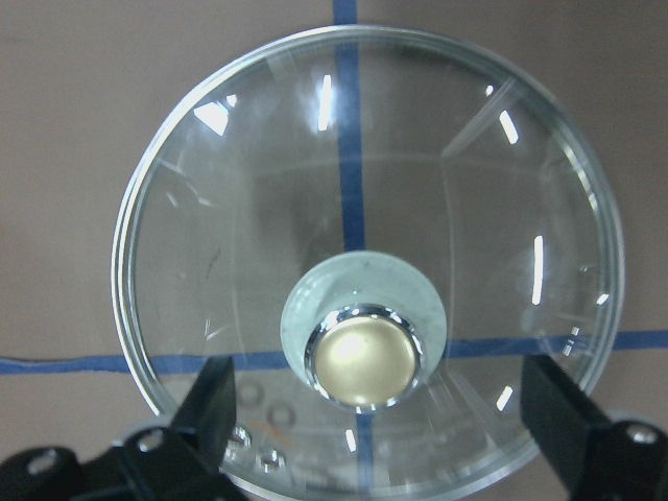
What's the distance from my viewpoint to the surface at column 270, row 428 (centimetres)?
approximately 27.4 centimetres
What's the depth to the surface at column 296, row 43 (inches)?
approximately 8.7 inches
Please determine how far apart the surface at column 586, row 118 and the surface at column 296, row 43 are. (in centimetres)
approximately 14.0 centimetres
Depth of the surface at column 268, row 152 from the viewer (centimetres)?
approximately 23.6 centimetres
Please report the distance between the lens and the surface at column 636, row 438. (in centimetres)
approximately 9.8 centimetres
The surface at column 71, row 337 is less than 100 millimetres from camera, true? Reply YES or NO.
NO
